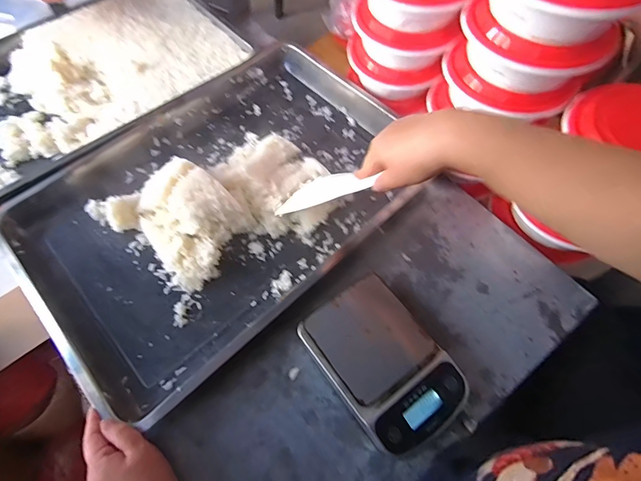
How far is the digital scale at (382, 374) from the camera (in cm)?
48.3
